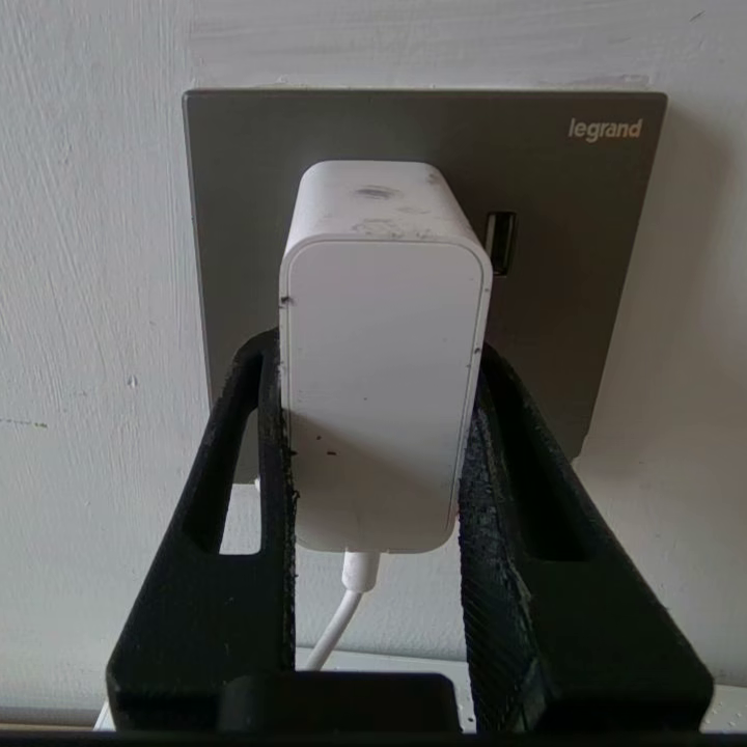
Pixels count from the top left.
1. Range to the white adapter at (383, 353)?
10.1 centimetres
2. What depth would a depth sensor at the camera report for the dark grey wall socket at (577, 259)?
13.6 centimetres
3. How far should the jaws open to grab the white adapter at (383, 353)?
3.0 centimetres
